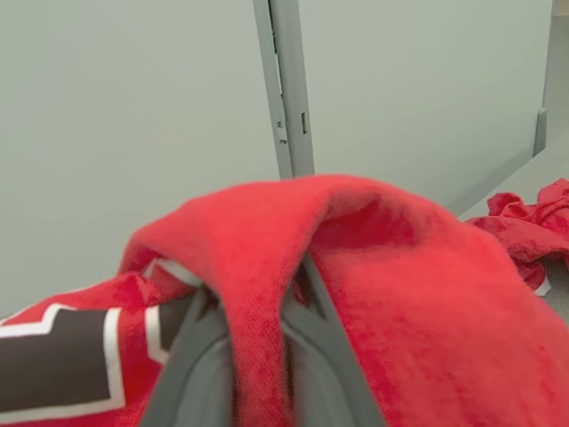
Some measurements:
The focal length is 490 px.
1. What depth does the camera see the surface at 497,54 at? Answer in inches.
Around 47 in
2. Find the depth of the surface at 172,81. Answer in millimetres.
Around 656 mm
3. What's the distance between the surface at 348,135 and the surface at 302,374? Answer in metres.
Around 0.86 m
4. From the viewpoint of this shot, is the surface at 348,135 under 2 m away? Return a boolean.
True
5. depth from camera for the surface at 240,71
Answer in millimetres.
Around 731 mm
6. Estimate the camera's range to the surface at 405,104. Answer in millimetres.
Around 997 mm
